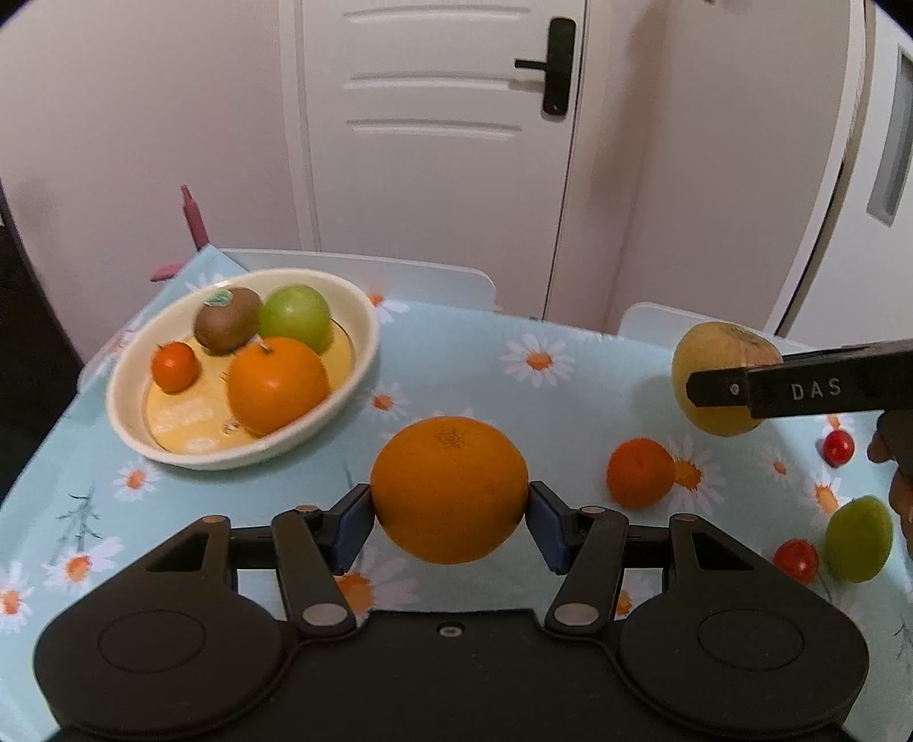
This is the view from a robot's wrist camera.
**Width across the tangerine located at <448, 480>, please.
[A] 5.1cm
[B] 9.2cm**
[A]

**Now find how far the tangerine located at <448, 480> is from the cherry tomato located at <797, 557>.
[A] 11.1cm
[B] 20.7cm**
[B]

**What's the depth to the cherry tomato located at <797, 557>?
[A] 16.5cm
[B] 32.9cm
[C] 23.3cm**
[A]

**Tell me the distance from the viewpoint to the tangerine located at <448, 480>.
[A] 19.4cm
[B] 12.8cm**
[B]

